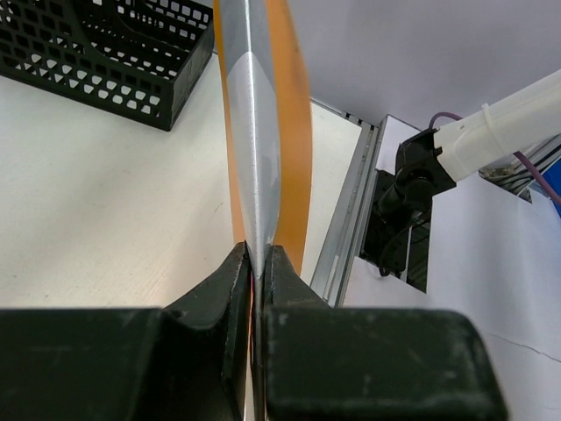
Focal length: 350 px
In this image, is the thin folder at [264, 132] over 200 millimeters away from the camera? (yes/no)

No.

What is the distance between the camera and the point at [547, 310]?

It's roughly 56.3 centimeters from the lens.

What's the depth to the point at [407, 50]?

Looks like 64.9 centimeters.

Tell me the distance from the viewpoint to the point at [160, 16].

The camera is 60.6 centimeters from the point at [160, 16].

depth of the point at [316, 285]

I'd estimate 45.1 centimeters.

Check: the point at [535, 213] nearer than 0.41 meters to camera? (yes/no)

No.

